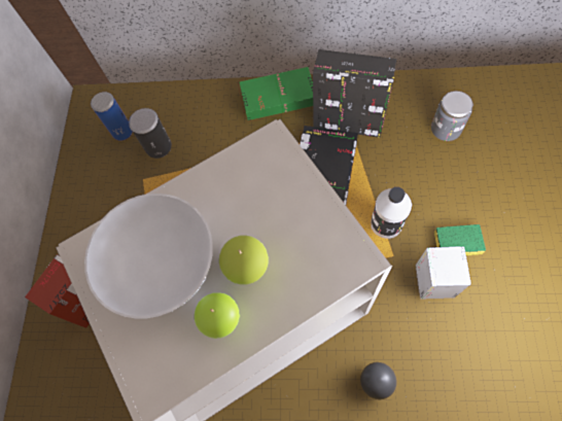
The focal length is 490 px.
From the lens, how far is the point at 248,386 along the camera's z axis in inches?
37.55

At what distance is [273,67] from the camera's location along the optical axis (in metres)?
1.487

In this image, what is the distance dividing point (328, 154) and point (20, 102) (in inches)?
27.67

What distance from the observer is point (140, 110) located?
108.9 cm

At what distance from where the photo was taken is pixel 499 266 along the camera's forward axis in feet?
3.358

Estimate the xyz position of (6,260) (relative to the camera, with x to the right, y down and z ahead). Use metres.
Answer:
(-0.576, 0.106, 1.014)

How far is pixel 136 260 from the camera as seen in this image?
714 mm

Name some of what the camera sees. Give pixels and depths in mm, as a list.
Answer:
- bottle (390,212): 955 mm
- sponge (461,238): 1025 mm
- box (277,93): 1187 mm
- ball (378,380): 890 mm

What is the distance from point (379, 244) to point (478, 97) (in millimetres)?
452

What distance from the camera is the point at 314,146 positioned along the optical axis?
1144 millimetres

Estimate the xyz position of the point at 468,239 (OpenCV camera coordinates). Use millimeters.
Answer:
(389, 60, 1023)

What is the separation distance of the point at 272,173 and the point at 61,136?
2.464ft

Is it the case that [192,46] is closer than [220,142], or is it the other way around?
[220,142]

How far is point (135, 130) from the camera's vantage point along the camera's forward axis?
1.070m

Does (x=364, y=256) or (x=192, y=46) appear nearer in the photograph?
(x=364, y=256)

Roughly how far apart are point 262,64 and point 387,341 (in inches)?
35.39

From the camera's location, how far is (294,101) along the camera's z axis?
3.851 feet
